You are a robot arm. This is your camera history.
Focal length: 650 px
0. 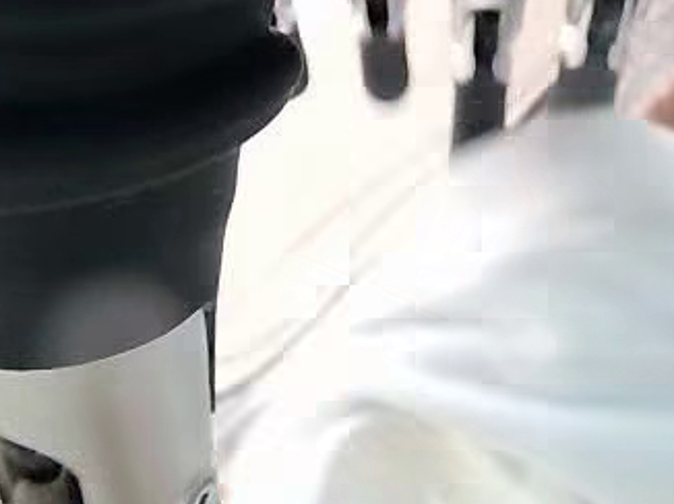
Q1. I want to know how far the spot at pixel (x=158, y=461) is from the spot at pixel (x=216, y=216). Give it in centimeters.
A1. Around 2.9 centimetres, point to point.

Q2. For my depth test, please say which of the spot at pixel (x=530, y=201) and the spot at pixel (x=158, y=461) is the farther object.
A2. The spot at pixel (x=530, y=201) is more distant.

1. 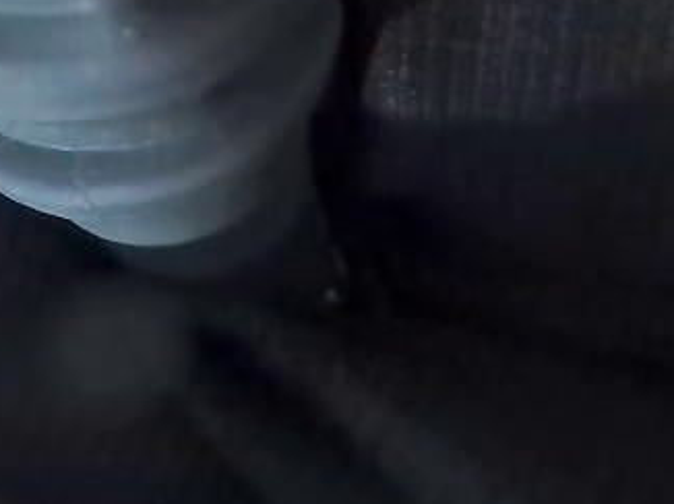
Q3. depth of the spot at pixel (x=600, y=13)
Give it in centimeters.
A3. Somewhere near 6.5 centimetres.

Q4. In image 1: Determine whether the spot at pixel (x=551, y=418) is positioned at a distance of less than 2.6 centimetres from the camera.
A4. No.

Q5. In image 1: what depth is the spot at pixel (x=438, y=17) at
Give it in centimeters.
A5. Estimated at 7.0 centimetres.

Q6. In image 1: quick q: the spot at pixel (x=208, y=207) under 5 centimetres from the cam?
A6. No.

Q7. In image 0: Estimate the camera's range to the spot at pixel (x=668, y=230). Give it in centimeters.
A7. The spot at pixel (x=668, y=230) sits about 17.7 centimetres away.

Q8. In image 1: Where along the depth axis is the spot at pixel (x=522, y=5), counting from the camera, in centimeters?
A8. Depth: 6.7 centimetres.

